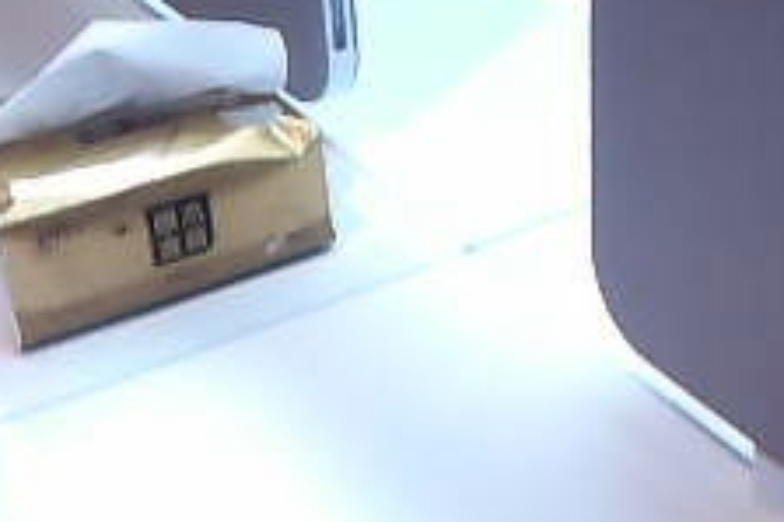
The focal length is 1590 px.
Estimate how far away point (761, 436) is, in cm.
53.1
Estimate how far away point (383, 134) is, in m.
0.770
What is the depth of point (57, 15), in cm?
88.1
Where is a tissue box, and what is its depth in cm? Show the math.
Pixel: (103, 218)
Opposite edges: (117, 116), (144, 307)
Apparent size = √((144 − 117)² + (307 − 116)²) = 193 px
Physical size ≈ 7.6 cm
Depth = focal length × physical size ÷ apparent size = 1590 × 7.6 ÷ 193 = 62.6 cm
